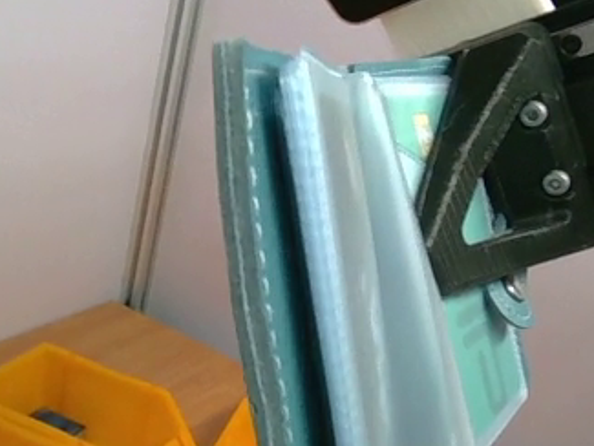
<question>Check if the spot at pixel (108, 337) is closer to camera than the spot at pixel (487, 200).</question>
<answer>nope</answer>
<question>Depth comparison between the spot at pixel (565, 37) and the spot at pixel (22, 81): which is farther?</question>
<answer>the spot at pixel (22, 81)</answer>
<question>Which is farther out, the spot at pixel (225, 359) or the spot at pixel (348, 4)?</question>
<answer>the spot at pixel (225, 359)</answer>
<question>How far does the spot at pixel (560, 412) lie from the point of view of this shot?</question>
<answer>77.5 centimeters</answer>
